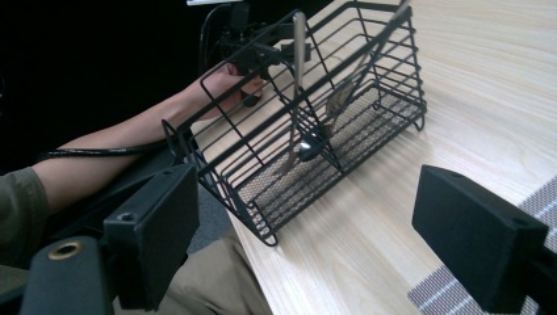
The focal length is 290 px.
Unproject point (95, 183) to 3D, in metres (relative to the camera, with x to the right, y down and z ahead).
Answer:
(-0.263, 0.037, 0.408)

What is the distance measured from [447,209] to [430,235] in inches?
0.54

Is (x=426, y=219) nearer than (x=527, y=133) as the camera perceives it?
Yes

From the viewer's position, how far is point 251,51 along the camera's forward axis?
37.7 centimetres

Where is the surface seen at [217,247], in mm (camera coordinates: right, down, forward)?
(-91, 135, 427)

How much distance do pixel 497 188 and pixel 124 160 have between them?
43.9 centimetres

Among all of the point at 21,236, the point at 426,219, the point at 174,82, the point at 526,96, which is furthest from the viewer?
the point at 174,82

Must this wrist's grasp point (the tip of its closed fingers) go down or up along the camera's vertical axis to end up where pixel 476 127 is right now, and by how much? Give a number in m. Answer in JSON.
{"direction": "up", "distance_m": 0.034}

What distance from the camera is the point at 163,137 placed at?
42.7cm

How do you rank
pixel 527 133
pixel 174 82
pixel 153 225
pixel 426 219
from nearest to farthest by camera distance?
pixel 153 225 → pixel 426 219 → pixel 527 133 → pixel 174 82

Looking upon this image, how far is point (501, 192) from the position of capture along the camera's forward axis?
22.4 cm

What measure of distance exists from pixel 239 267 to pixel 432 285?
25.7 centimetres

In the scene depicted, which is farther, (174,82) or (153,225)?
(174,82)

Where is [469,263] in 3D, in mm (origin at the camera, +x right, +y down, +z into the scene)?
(50, 28, 74)

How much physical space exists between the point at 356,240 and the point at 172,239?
0.208 meters

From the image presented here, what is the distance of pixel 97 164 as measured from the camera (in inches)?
15.65

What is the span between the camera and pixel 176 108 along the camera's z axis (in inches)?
16.45

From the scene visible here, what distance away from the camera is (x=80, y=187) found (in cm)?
40.3

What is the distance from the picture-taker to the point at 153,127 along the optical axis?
41.6cm

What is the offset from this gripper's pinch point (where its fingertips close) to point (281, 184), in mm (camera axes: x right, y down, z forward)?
(-5, 25, 217)

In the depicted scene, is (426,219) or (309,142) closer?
(426,219)

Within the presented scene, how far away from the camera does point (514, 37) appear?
0.316 m

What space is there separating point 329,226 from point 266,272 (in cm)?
7.5

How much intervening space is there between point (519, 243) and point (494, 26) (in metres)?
0.390

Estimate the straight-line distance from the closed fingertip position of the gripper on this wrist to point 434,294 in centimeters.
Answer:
16.5

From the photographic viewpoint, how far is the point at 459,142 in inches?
10.51

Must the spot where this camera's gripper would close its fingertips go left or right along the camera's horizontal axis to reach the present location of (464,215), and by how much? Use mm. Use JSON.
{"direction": "right", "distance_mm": 40}
